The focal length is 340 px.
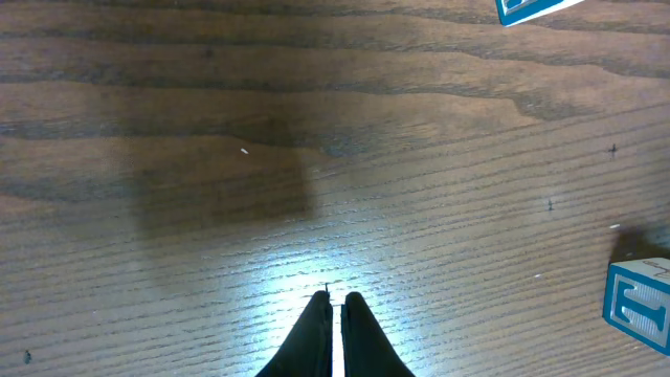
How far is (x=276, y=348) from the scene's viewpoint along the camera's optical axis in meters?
0.128

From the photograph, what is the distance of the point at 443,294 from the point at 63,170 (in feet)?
0.467

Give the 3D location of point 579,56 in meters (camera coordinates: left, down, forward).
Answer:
(-0.098, -0.054, 0.136)

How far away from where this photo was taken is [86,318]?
112 mm

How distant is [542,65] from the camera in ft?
0.438

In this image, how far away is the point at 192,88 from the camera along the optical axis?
0.108 m

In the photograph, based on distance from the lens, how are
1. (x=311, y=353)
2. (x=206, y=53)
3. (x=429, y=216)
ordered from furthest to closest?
(x=429, y=216)
(x=206, y=53)
(x=311, y=353)

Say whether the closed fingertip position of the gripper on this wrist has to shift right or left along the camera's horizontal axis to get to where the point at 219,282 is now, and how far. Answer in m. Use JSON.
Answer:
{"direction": "left", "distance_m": 0.041}

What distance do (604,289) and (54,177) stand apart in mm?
226

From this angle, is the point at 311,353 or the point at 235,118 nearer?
the point at 311,353

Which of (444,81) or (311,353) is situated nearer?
(311,353)

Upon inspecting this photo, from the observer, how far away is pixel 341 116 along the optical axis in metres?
0.120

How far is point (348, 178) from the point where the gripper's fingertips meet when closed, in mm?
47

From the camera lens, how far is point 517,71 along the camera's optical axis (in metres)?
0.132

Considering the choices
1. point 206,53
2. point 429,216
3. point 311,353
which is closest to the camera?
point 311,353

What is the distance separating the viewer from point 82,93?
0.102 meters

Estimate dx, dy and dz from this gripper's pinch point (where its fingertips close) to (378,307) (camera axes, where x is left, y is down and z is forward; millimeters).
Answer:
(-17, 13, 39)

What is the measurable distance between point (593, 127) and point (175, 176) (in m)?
0.166

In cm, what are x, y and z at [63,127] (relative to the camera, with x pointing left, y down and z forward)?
(8.3, -1.9, 10.2)

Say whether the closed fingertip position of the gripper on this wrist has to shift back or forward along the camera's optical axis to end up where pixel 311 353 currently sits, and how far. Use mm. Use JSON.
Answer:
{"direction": "back", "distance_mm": 34}

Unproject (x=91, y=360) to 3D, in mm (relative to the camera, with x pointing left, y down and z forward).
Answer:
(84, 59, 115)

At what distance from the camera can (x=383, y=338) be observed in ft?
0.220

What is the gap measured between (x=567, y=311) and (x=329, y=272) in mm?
116

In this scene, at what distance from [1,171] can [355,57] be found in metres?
0.115

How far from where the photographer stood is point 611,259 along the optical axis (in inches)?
6.18

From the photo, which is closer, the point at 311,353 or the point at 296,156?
the point at 311,353

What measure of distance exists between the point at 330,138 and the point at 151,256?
72 mm
